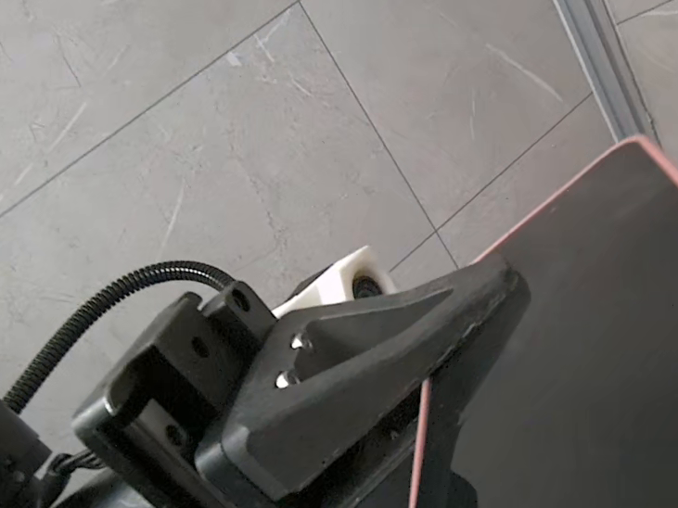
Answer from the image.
1. The point at (x=209, y=385) to the point at (x=377, y=78), how far? (Unit: m)
0.559
2. The point at (x=35, y=220) to the point at (x=147, y=163), how far? (Unit: m)
0.105
3. The point at (x=384, y=454) to the point at (x=84, y=249), how far? (Unit: m)
0.523
4. Which one is more distant from the lens: the point at (x=209, y=385) or the point at (x=377, y=78)?
point at (x=377, y=78)
5. How far into the scene is the point at (x=147, y=163), counting from the camera? (Unit: m)
0.633
6. Tell me the distance from the camera to the point at (x=384, y=454). (Unit: m)
0.153
